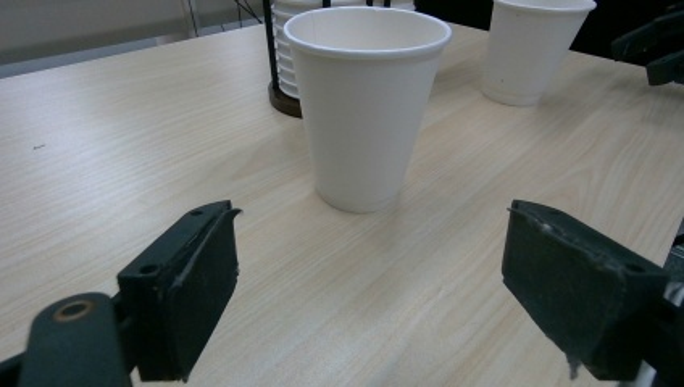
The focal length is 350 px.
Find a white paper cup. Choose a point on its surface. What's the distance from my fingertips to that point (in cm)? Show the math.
Where the fingertips would meet: pixel (371, 217), depth ≈ 11.4 cm
White paper cup: pixel (350, 105), depth ≈ 17.3 cm
Forward = object depth − fingertip depth = 17.3 − 11.4 = 5.9 cm
Right of the fingertips ≈ -0.5 cm
Down from the fingertips ≈ -5.1 cm
Straight-line distance = √(forward² + right² + down²) = √(5.9² + (-0.5)² + (-5.1)²) = 7.8 cm
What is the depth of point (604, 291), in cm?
6.5
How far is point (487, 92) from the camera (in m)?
0.36
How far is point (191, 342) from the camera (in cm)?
7.3
